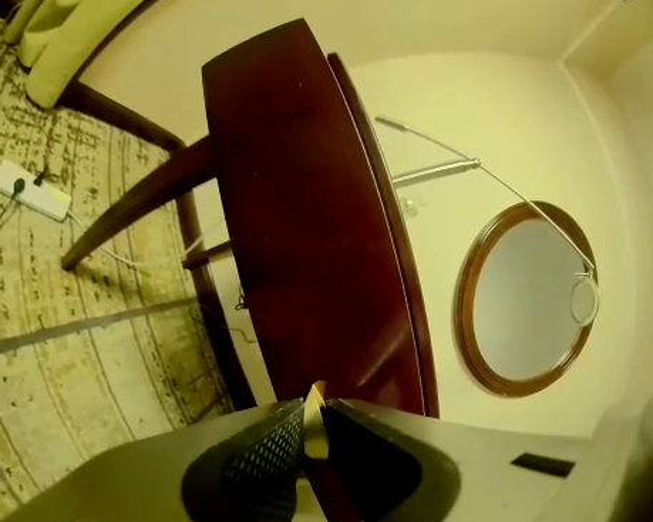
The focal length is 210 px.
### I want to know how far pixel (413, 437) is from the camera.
2.2in

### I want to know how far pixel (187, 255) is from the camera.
33.1in

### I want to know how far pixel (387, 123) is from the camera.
19.6in

